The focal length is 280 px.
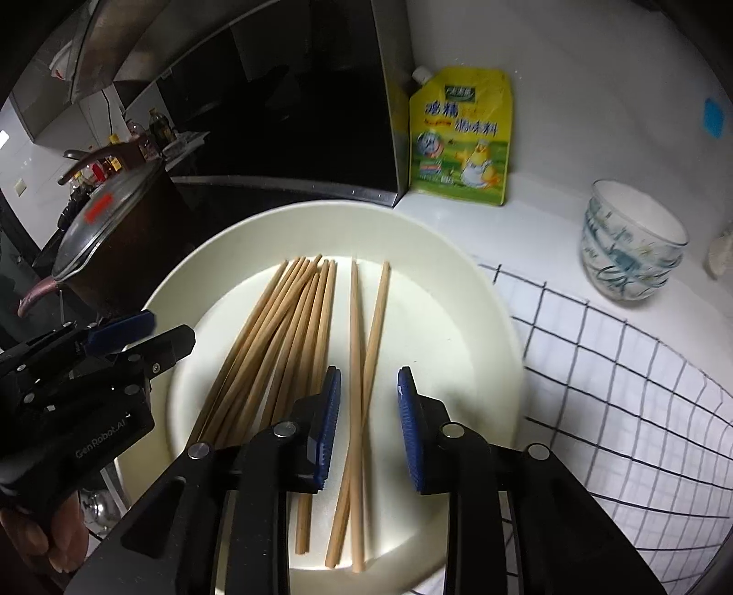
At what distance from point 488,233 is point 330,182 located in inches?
8.92

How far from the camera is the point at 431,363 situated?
19.2cm

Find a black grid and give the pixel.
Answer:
[619,389]

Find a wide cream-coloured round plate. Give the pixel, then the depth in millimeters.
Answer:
[449,256], 181 millimeters

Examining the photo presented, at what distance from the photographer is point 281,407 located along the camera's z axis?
0.605 feet

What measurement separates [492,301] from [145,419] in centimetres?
17.7

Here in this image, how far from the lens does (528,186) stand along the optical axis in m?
0.289

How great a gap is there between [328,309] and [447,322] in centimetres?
9.4

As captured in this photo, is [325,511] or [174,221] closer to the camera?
[325,511]

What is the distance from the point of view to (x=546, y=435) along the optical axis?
0.167 meters

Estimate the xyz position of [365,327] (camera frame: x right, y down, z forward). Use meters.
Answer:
(-0.002, 0.012, 0.216)

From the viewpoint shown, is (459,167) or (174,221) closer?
(174,221)

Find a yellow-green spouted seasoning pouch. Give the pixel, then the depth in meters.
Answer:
[463,137], 0.275 meters

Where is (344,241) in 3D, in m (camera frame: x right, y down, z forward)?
(-0.021, -0.062, 0.243)

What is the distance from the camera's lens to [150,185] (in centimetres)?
18.9

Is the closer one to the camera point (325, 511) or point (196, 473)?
point (196, 473)

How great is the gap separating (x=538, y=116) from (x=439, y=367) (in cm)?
30.0

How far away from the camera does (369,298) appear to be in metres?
0.231

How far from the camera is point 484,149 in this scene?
269 millimetres

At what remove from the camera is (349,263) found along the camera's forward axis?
252 mm
